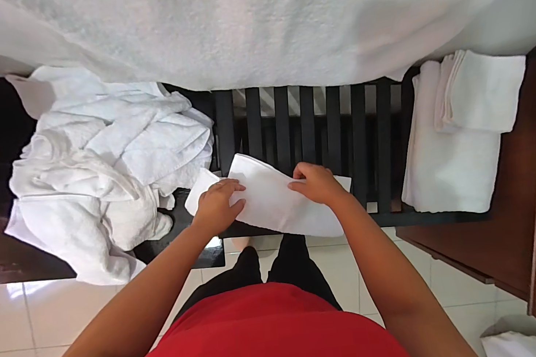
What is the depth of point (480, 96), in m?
0.53
